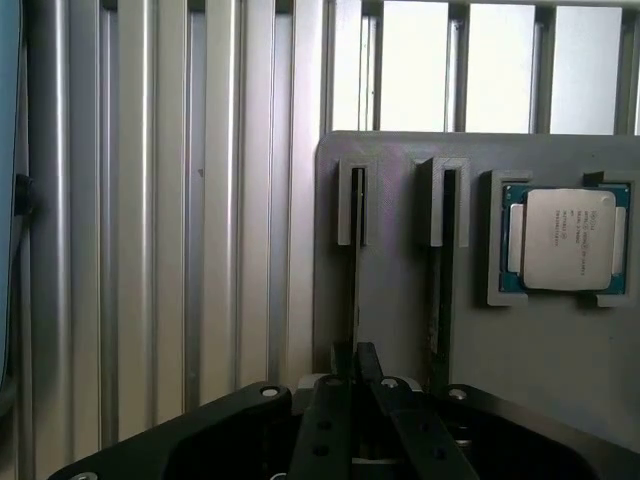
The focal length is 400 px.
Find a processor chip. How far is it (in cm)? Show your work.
Location: (570, 222)
Opposite edges: (565, 290), (571, 189)
Size in the image = sqrt((571 - 565)^2 + (290 - 189)^2) = 101 px
True size ≈ 4.2 cm
Distance = focal length * true size / size in the image = 400 * 4.2 / 101 = 16.6 cm
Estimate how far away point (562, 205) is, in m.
0.161
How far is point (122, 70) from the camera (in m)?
0.181
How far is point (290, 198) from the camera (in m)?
0.183
